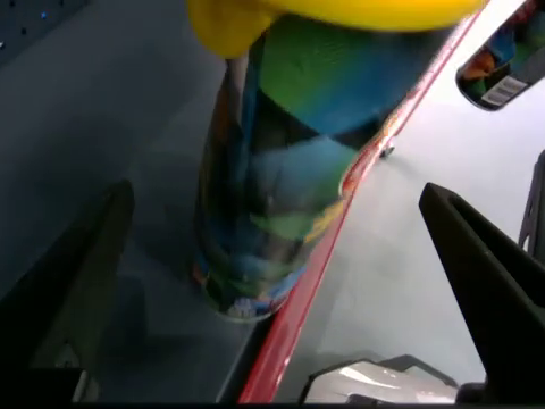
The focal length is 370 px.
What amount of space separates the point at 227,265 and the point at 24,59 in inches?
11.25

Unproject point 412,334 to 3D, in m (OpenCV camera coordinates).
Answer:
(0.470, 0.439, 1.276)

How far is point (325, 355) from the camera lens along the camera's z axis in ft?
3.803

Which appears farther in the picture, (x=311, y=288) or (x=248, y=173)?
(x=311, y=288)

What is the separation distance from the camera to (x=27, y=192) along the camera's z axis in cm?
25.0

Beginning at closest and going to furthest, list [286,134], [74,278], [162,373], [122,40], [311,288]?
[74,278]
[286,134]
[162,373]
[311,288]
[122,40]

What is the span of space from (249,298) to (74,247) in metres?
0.117

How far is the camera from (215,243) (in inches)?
6.33

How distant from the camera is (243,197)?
5.06 inches

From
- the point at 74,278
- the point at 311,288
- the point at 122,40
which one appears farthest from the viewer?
the point at 122,40

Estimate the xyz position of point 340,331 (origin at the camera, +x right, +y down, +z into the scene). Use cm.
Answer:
(21.4, 40.9, 121.0)

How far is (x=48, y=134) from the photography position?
0.276 metres

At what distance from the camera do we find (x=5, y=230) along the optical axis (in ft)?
0.768

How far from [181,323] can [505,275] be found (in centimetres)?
18.3

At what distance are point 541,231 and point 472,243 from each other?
1.269ft

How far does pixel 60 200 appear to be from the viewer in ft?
0.823

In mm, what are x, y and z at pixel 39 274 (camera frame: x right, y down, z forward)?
(-53, 16, 80)

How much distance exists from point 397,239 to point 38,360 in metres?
1.465

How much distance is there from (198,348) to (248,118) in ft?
0.533

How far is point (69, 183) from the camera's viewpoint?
0.849 feet

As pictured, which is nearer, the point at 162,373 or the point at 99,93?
the point at 162,373

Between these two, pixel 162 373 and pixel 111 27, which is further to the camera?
pixel 111 27

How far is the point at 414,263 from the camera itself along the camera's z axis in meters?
1.404
